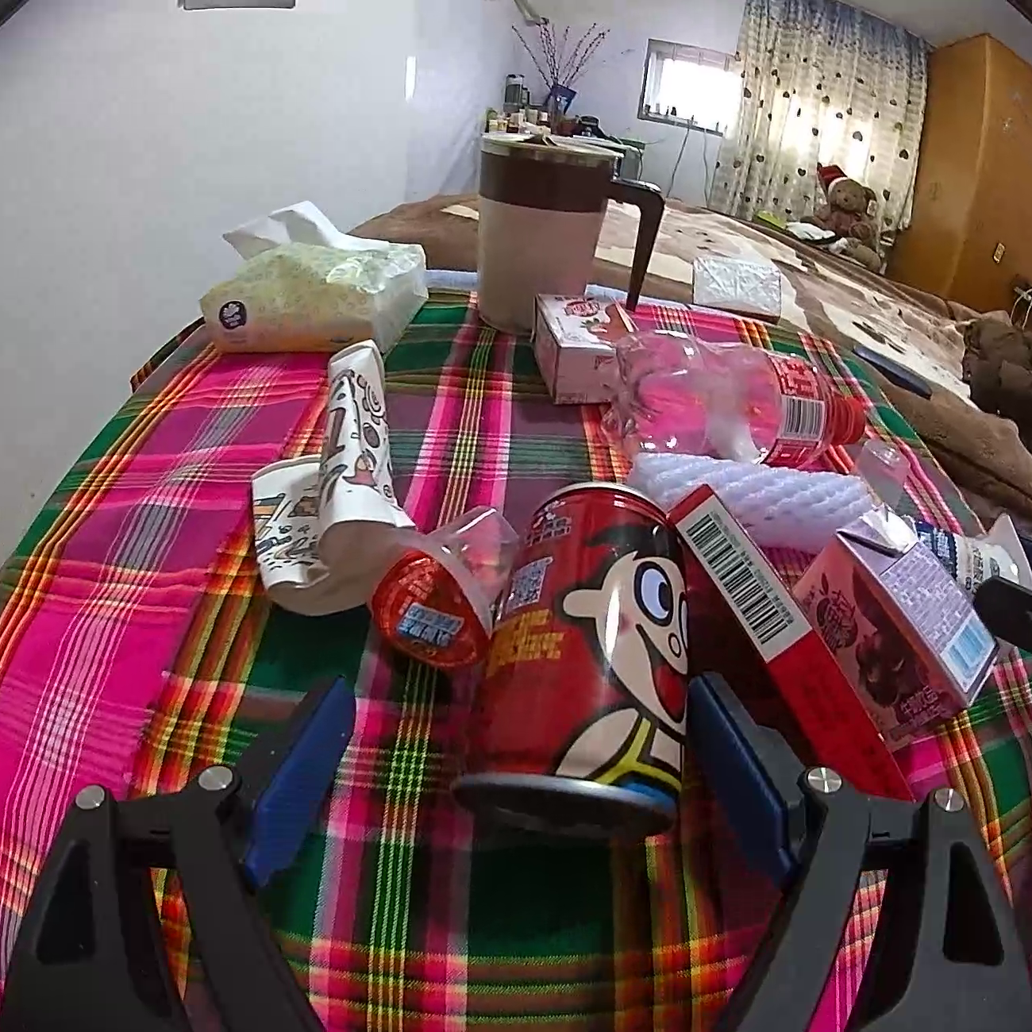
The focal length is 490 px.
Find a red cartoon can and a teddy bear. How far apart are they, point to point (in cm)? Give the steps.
Red cartoon can: pixel (575, 736), depth: about 8.6 cm
Teddy bear: pixel (844, 217), depth: about 156.9 cm
Offset in the image plane: about 229.5 cm
Depth offset = 156.9 - 8.6 = 148.3 cm
Total distance = sqrt(offset in the image plane^2 + depth offset^2) = sqrt(229.5^2 + 148.3^2) = 273.2 cm
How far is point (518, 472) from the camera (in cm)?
20.5
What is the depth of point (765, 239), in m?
1.16
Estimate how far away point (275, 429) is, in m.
0.22
